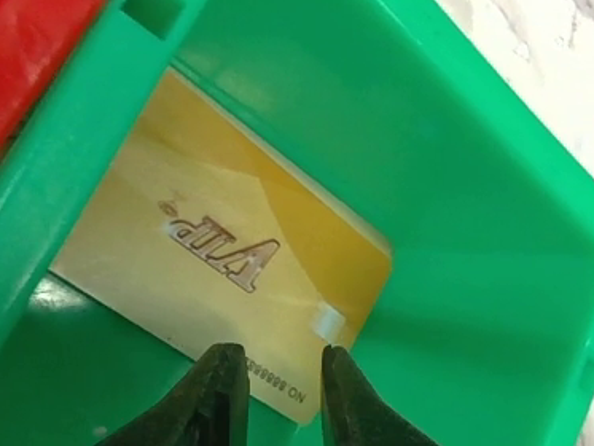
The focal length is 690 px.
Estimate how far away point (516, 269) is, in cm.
16.5
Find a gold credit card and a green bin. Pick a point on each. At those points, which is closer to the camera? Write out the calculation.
Gold credit card: at (215, 247), depth: about 17.2 cm
Green bin: at (271, 3), depth: about 12.1 cm
Comparison: 12.1 < 17.2
Closer to the camera: green bin
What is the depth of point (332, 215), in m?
0.190
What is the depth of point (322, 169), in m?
0.178
